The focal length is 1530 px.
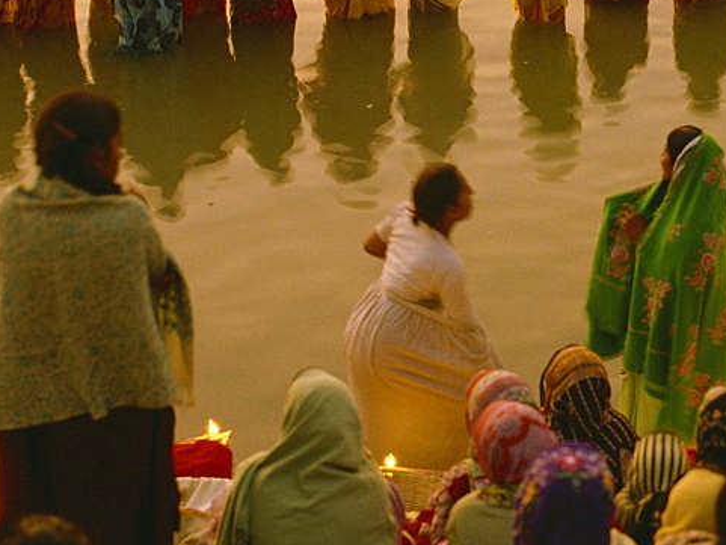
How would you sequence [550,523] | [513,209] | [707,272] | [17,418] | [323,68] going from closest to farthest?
[550,523]
[17,418]
[707,272]
[513,209]
[323,68]

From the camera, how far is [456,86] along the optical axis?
9.39 metres

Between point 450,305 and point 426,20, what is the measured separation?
18.3 ft

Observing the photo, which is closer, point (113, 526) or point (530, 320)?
point (113, 526)

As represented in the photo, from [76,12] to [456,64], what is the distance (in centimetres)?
276

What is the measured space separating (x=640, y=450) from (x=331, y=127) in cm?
516

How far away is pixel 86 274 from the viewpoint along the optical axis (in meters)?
3.60

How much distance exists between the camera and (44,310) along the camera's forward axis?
143 inches

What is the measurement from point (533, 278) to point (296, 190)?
63.5 inches

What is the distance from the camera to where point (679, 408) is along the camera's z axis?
521cm

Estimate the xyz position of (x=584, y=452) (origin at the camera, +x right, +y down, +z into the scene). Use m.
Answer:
(0.48, 0.39, 3.28)

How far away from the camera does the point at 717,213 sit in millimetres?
4960

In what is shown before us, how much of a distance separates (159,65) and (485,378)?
5.91m

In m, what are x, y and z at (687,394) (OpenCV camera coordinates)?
(1.11, 0.42, 5.20)

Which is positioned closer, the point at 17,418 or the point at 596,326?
the point at 17,418

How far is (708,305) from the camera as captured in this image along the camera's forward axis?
5.08 metres

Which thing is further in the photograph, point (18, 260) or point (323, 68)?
point (323, 68)

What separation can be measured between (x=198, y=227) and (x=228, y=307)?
35.0 inches

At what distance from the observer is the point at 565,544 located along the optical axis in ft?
10.3

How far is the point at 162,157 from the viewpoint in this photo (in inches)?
339

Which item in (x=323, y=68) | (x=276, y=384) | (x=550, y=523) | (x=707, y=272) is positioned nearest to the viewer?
(x=550, y=523)

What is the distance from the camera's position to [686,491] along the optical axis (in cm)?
354

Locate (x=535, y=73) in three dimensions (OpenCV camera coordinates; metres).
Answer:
(1.08, -1.25, 9.58)
